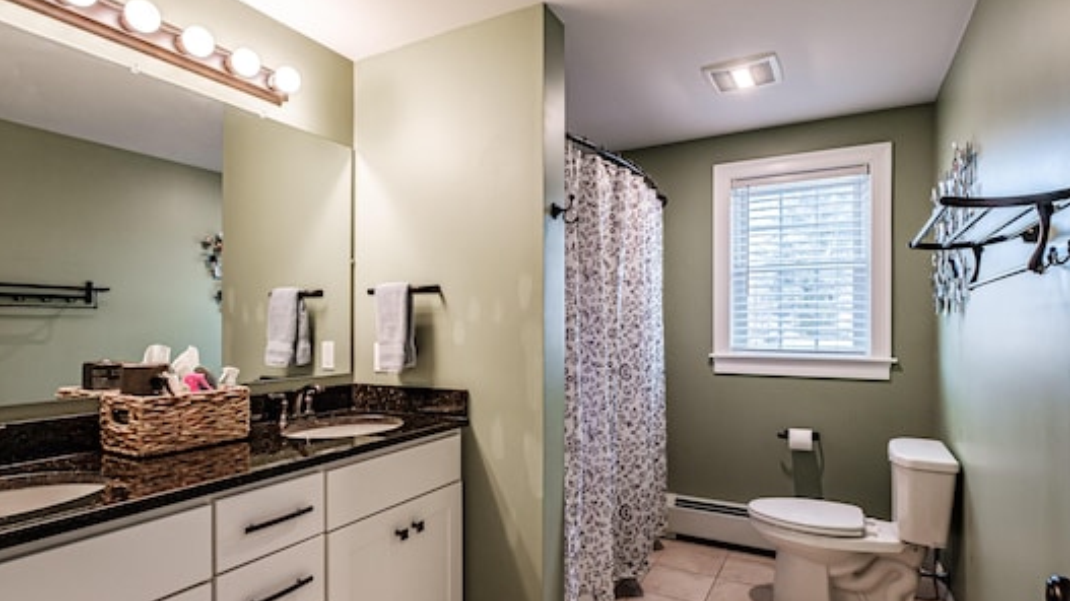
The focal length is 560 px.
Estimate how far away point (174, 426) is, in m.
1.50
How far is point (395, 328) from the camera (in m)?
2.10
